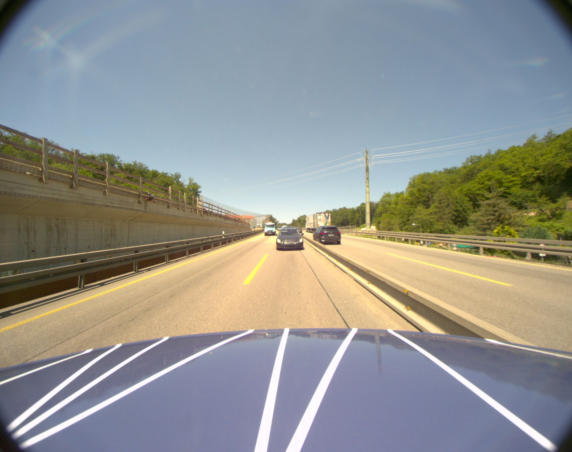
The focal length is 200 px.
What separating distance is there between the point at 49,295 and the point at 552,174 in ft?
273

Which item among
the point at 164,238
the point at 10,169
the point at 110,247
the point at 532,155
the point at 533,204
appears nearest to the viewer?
the point at 10,169

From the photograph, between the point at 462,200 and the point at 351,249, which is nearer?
the point at 351,249

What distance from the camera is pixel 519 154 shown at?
65.5m

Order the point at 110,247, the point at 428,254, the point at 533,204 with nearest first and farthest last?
the point at 428,254
the point at 110,247
the point at 533,204

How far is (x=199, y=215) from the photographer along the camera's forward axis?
72.8 feet

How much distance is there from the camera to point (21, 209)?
749 cm

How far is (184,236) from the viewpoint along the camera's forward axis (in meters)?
20.8

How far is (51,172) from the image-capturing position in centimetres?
785

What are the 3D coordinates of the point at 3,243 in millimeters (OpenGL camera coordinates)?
(-10395, -569, -7353)

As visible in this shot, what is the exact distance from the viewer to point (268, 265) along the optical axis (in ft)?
28.8

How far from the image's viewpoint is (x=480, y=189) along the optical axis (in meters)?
61.9

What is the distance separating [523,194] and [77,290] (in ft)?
285

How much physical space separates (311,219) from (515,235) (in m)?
31.7

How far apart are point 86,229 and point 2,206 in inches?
150

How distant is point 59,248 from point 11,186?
3559 millimetres

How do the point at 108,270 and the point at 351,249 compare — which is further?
the point at 351,249

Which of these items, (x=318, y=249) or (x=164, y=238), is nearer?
(x=318, y=249)

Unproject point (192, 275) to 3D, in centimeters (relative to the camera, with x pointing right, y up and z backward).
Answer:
(-340, -171, -722)

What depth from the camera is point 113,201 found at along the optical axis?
428 inches

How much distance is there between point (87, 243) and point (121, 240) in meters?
2.20

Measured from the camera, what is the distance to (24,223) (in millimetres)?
7958

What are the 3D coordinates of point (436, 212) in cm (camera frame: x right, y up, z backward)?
(4509, 475, -6058)
